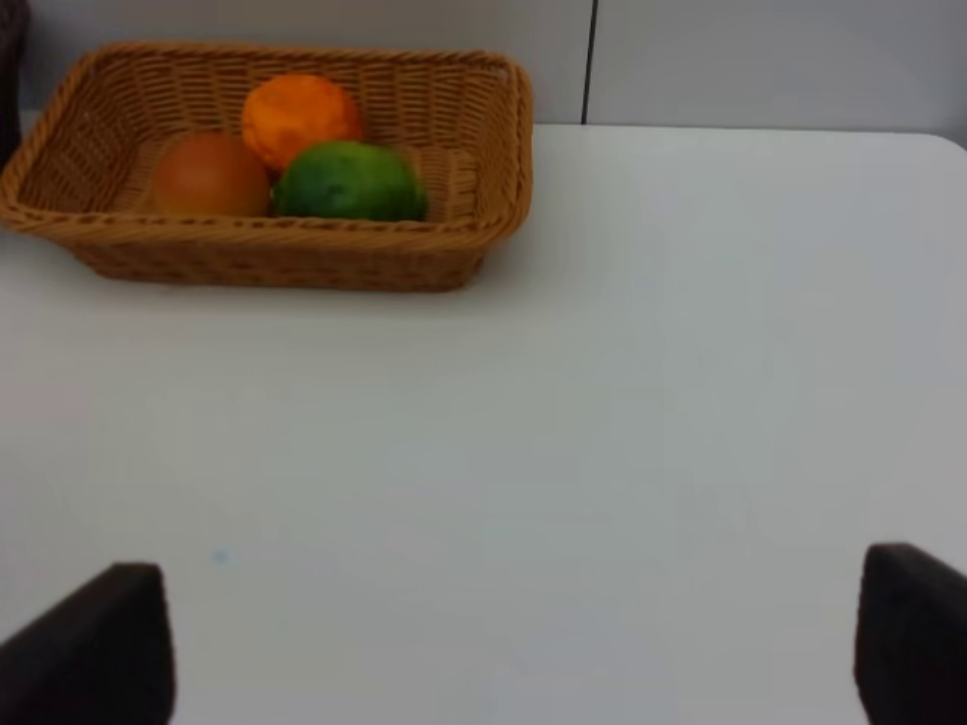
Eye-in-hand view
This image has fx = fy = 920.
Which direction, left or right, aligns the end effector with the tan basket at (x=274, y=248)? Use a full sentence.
The tan basket at (x=274, y=248) is positioned to the gripper's left.

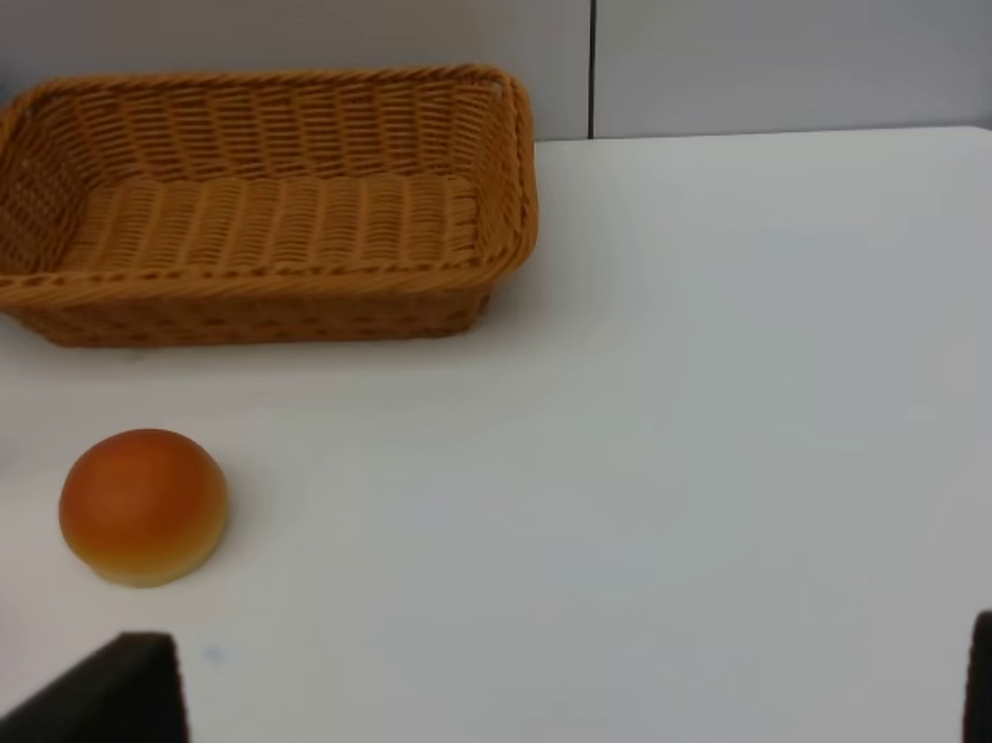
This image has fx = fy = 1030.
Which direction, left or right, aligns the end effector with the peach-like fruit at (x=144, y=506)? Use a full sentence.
The peach-like fruit at (x=144, y=506) is positioned to the gripper's left.

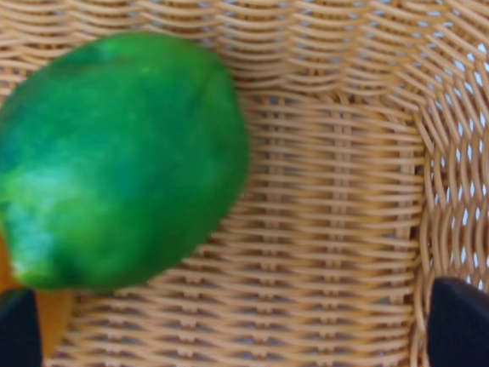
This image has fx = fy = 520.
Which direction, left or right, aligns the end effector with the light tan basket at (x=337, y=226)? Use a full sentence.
The light tan basket at (x=337, y=226) is positioned to the gripper's right.

